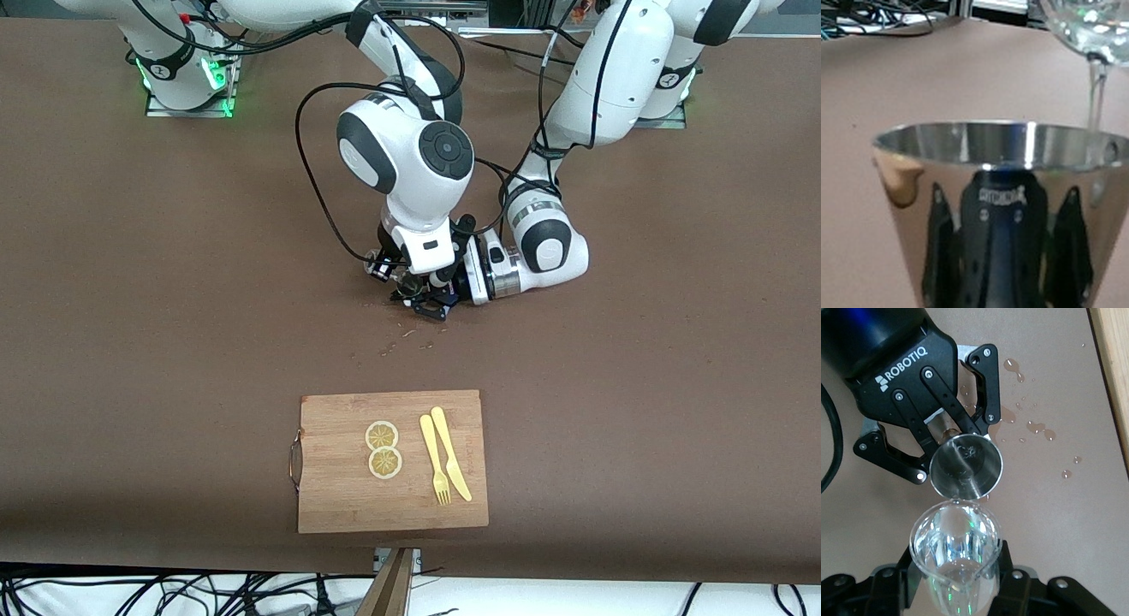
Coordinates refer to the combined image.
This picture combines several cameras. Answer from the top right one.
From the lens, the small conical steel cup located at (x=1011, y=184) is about 0.084m away.
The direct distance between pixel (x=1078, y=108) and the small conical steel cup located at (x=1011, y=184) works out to 0.620m.
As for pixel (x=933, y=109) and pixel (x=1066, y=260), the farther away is pixel (x=933, y=109).
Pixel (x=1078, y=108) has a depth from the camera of 0.691m.
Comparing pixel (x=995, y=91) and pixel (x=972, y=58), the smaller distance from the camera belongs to pixel (x=995, y=91).
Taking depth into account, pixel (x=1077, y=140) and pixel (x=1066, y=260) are 0.036m apart.
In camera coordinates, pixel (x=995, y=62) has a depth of 0.902m.
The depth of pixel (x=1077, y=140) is 0.120m.
